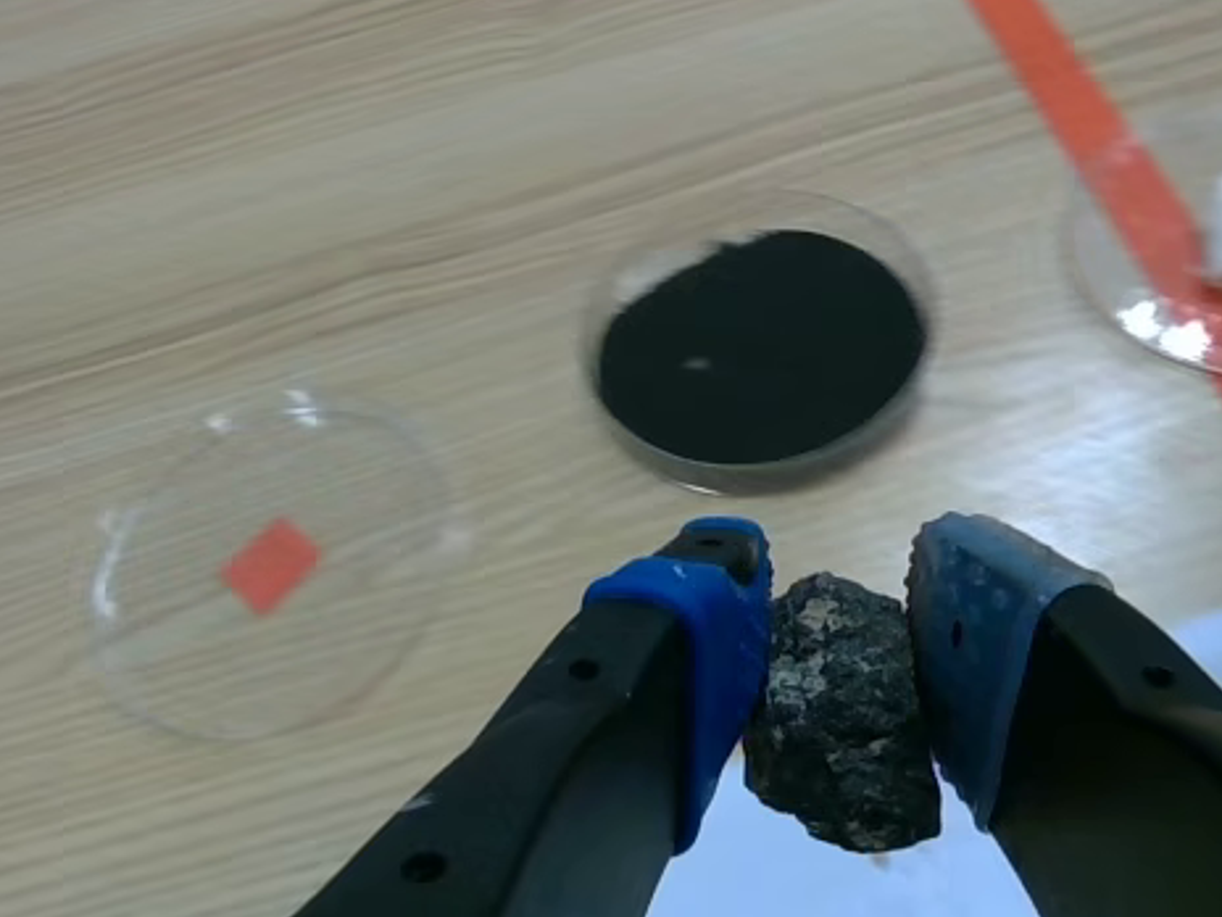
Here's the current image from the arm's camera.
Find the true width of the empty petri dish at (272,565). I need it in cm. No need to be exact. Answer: 9
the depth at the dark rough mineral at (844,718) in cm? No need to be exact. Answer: 14
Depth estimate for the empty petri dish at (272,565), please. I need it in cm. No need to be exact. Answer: 25
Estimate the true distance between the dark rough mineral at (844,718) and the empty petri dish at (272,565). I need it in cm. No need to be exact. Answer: 17
